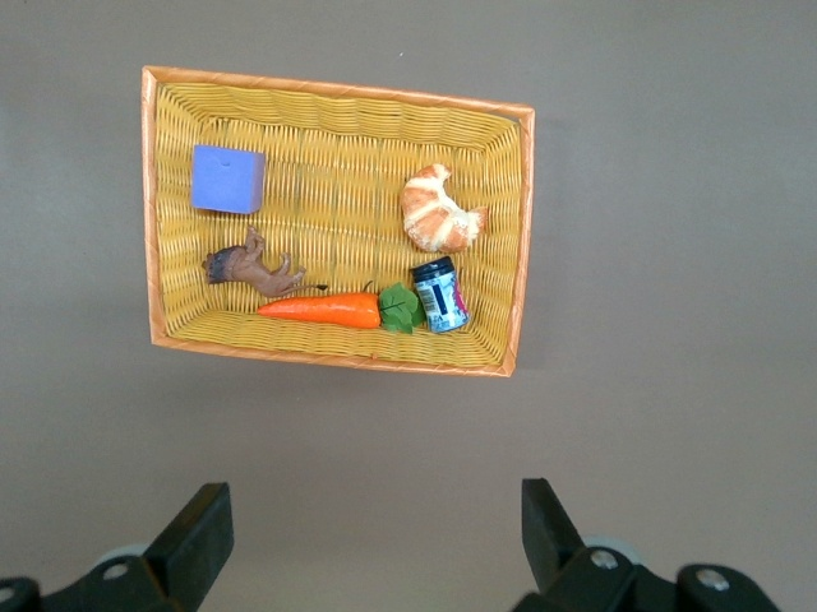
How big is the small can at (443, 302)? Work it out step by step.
Actual size: about 7.7 cm
Opposite edges: (430, 263), (452, 329)
Size in pixels = sqrt((452 - 430)^2 + (329 - 263)^2) = 70 px
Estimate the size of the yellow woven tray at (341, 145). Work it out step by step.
Actual size: about 39.4 cm
Opposite edges: (145, 207), (529, 241)
Size in pixels = sqrt((529 - 145)^2 + (241 - 207)^2) = 386 px
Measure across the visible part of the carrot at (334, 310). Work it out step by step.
Actual size: about 13.9 cm
Opposite edges: (258, 310), (378, 310)
Size in pixels = 378 - 258 = 120 px
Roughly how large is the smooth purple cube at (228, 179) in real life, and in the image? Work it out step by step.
Actual size: about 6.6 cm
Opposite edges: (193, 176), (262, 183)
Size in pixels = sqrt((262 - 193)^2 + (183 - 176)^2) = 69 px
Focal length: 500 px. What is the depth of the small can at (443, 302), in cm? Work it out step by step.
Depth = focal length * actual size / size in pixels = 500 * 7.7 / 70 = 55.0 cm
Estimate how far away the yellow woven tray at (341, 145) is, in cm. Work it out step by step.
Depth = focal length * actual size / size in pixels = 500 * 39.4 / 386 = 51.0 cm
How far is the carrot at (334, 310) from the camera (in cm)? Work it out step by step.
Depth = focal length * actual size / size in pixels = 500 * 13.9 / 120 = 57.9 cm
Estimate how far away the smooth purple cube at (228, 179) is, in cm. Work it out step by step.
Depth = focal length * actual size / size in pixels = 500 * 6.6 / 69 = 47.8 cm
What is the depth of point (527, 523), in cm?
14.2
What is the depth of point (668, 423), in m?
0.617
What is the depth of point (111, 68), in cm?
53.9
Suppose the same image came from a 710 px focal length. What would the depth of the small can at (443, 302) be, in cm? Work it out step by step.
Depth = focal length * actual size / size in pixels = 710 * 7.7 / 70 = 78.1 cm
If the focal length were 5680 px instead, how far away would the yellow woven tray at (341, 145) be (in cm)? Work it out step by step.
Depth = focal length * actual size / size in pixels = 5680 * 39.4 / 386 = 579.8 cm
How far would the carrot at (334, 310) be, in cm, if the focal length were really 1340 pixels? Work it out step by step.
Depth = focal length * actual size / size in pixels = 1340 * 13.9 / 120 = 155.2 cm
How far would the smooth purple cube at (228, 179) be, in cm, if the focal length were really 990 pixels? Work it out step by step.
Depth = focal length * actual size / size in pixels = 990 * 6.6 / 69 = 94.7 cm
